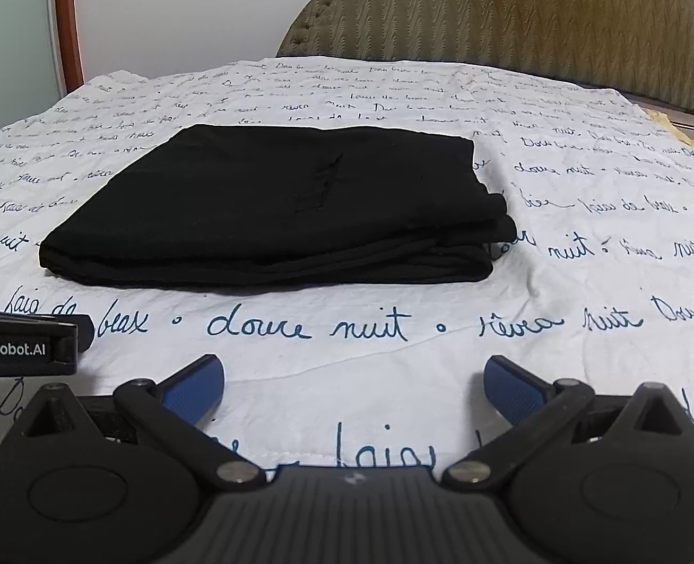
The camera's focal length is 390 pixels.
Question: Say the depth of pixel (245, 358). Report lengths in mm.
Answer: Around 166 millimeters.

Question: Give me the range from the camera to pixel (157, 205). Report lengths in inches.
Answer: Pixel (157, 205) sits about 9.1 inches away.

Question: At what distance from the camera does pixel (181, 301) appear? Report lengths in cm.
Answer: I'd say 19.6 centimeters.

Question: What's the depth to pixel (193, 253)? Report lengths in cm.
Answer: I'd say 19.2 centimeters.

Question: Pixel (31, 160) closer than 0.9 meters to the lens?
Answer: yep

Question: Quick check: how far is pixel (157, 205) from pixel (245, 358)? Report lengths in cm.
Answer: Somewhere around 13.1 centimeters.

